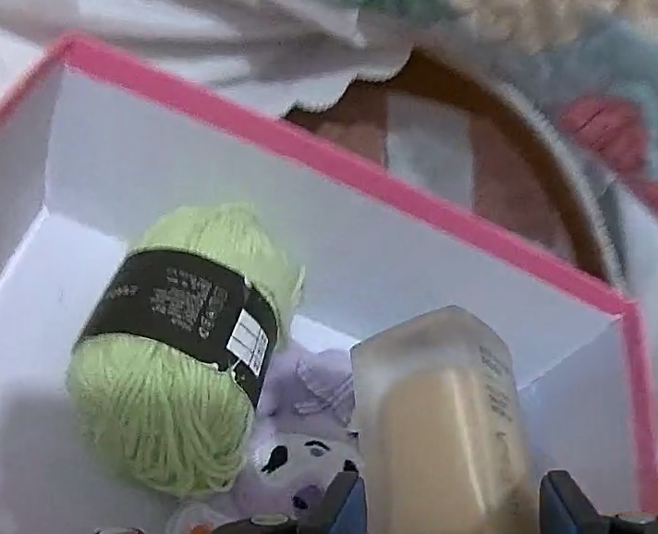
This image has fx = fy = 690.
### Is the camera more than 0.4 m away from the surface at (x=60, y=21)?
No.

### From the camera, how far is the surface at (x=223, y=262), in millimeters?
Maybe 264 mm.

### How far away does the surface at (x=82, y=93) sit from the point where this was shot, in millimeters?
Close to 269 mm.

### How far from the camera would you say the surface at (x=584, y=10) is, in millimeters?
I'd say 244 mm.

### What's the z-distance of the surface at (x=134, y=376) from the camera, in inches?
9.2 in or so.

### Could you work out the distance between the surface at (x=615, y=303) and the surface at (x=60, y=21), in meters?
Somewhere around 0.300 m.

